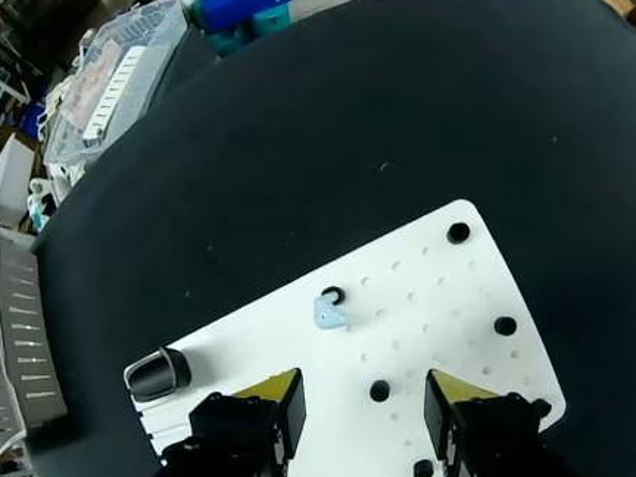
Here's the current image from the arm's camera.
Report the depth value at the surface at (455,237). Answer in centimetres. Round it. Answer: 16 centimetres.
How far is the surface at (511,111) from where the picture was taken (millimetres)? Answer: About 186 millimetres from the camera.
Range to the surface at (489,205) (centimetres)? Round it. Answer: It's about 18 centimetres away.
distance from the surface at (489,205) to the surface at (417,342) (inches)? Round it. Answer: 4 inches
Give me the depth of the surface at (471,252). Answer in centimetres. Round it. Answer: The depth is 16 centimetres.
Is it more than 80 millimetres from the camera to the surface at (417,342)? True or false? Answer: true
